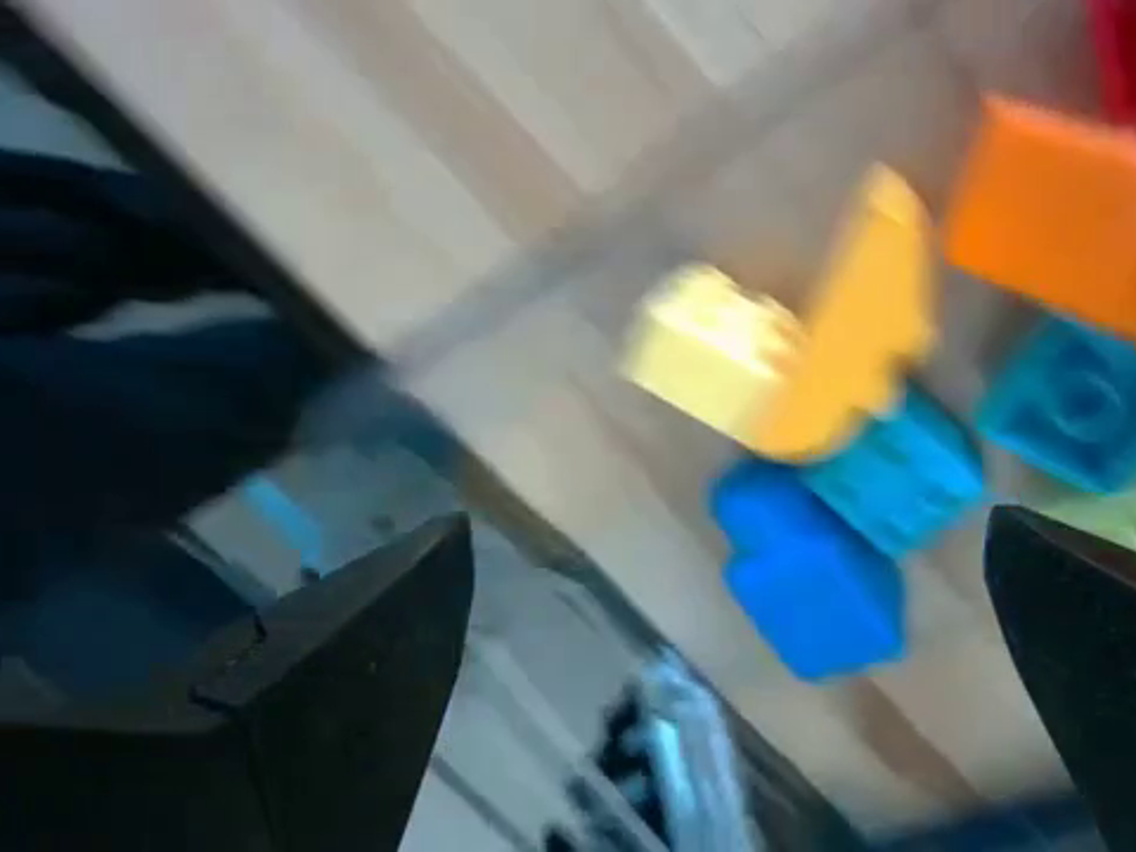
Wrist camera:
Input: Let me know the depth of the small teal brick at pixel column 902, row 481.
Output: roughly 182 millimeters
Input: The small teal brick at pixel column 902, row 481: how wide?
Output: roughly 34 millimeters
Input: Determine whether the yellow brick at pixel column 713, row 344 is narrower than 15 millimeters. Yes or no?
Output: no
